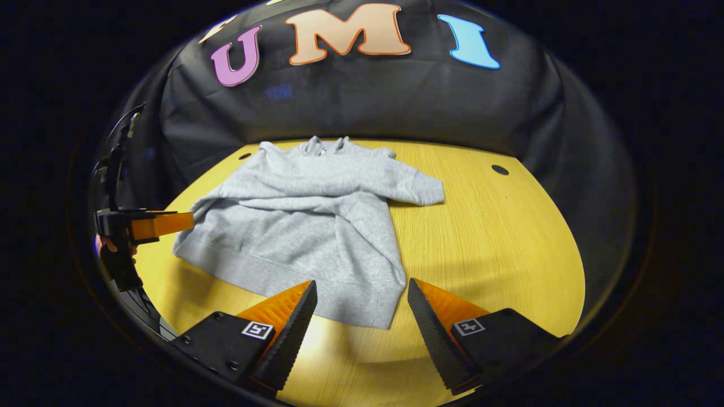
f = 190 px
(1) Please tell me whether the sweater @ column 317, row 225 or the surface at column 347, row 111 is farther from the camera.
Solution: the surface at column 347, row 111
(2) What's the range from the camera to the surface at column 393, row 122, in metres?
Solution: 0.481 metres
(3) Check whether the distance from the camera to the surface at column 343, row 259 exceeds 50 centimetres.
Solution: no
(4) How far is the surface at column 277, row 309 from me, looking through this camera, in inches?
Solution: 3.6 inches
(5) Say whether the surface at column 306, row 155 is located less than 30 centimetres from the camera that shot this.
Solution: no
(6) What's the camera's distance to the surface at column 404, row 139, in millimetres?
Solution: 518 millimetres
